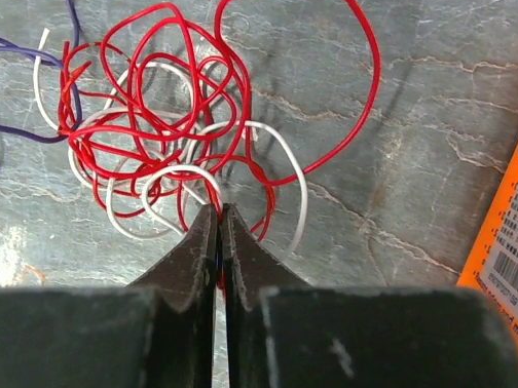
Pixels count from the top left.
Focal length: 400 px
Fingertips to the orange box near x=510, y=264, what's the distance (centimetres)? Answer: approx 9.1 cm
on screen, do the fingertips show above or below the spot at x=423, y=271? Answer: above
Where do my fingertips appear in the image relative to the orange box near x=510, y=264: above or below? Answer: above
